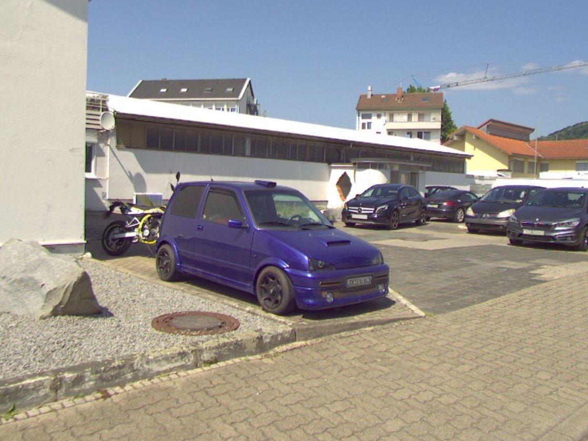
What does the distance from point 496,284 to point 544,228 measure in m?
6.47

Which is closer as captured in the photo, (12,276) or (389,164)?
(12,276)

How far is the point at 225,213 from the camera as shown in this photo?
22.6 feet

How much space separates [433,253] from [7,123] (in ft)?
27.8

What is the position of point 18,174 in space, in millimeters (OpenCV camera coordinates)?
(-4044, -636, 7314)

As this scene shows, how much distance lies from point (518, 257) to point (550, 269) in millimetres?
1656

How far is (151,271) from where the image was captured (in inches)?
307

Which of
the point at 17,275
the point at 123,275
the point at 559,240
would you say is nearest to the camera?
the point at 17,275

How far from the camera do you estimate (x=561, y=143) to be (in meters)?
64.1

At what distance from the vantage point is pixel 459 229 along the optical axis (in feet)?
61.8

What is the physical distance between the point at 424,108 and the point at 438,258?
2914 inches

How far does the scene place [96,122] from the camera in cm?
1790

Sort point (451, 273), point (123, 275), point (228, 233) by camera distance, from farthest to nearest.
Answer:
point (451, 273), point (123, 275), point (228, 233)

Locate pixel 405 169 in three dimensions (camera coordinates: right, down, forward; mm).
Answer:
(5282, -2363, 25550)

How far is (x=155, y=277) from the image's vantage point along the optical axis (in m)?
7.30

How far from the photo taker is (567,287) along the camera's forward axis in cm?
809

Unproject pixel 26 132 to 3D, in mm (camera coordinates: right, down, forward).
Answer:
(-3967, -1245, 7359)

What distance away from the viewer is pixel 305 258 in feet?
17.7

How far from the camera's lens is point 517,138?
65.8 m

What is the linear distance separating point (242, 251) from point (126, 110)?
1456cm

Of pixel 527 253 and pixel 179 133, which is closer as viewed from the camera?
pixel 527 253

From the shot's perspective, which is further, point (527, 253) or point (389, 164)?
point (389, 164)

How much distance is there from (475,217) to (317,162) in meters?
10.2
